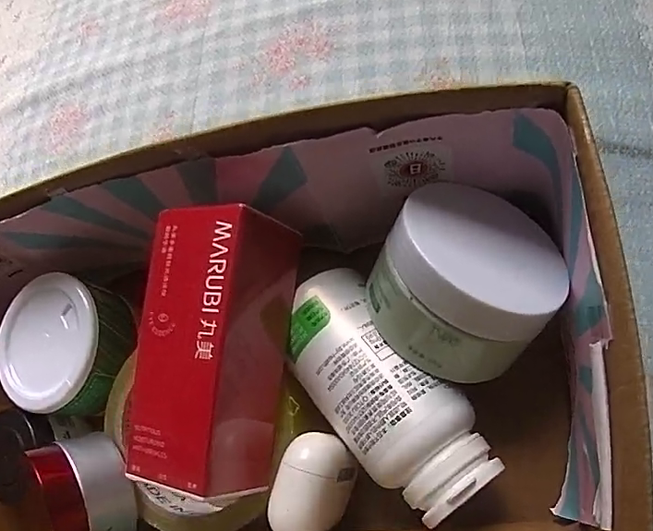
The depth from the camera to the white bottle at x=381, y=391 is 20 cm.
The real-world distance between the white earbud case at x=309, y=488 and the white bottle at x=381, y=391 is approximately 4 cm.
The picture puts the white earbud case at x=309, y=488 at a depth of 20 cm.
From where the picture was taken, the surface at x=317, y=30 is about 33 cm away.
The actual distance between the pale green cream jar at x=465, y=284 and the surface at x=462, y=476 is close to 7 cm.
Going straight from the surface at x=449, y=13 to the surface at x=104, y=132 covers 23 cm.
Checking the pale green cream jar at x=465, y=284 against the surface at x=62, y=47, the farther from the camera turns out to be the surface at x=62, y=47.
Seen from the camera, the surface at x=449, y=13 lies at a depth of 30 cm.
